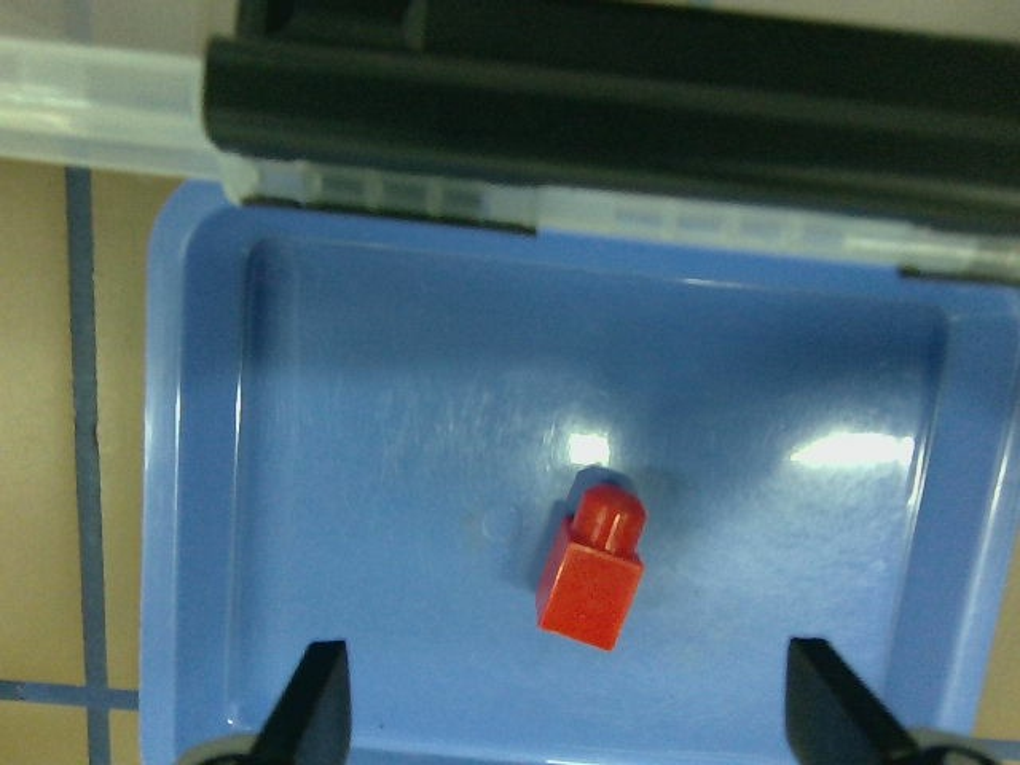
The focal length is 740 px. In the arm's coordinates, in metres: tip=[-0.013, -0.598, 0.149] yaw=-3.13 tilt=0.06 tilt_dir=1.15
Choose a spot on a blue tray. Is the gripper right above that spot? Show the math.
Blue tray: pixel (397, 478)
Spot straight below the gripper: (552, 468)
Error right in the picture ≈ -0.064 m
Error up in the picture ≈ -0.003 m
Picture right, in the arm's axes = (cos(yaw), sin(yaw)) = (cos(-3.13), sin(-3.13)) = (-1.000, -0.012)
Picture up, in the arm's axes = (-sin(yaw), cos(yaw)) = (0.012, -1.000)
Move = error right × picture right + error up × picture up = -0.064 × (-1.000, -0.012) + (-0.003) × (0.012, -1.000) = (0.064, 0.004) m
Goal = tip + move = (-0.013, -0.598) + (0.064, 0.004) = (0.051, -0.594) m
Length of the move = √(0.064² + 0.004²) = 0.064 m
Lined up (within 0.02 m)? 0.064 ≥ 0.02, so no
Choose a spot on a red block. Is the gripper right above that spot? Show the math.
Red block: pixel (595, 566)
Spot straight below the gripper: (552, 468)
Error right in the picture ≈ 0.015 m
Error up in the picture ≈ -0.029 m
Picture right, in the arm's axes = (cos(yaw), sin(yaw)) = (cos(-3.13), sin(-3.13)) = (-1.000, -0.012)
Picture up, in the arm's axes = (-sin(yaw), cos(yaw)) = (0.012, -1.000)
Move = error right × picture right + error up × picture up = 0.015 × (-1.000, -0.012) + (-0.029) × (0.012, -1.000) = (-0.015, 0.029) m
Goal = tip + move = (-0.013, -0.598) + (-0.015, 0.029) = (-0.028, -0.569) m
Length of the move = √((-0.015)² + 0.029²) = 0.033 m
Lined up (within 0.02 m)? 0.033 ≥ 0.02, so no
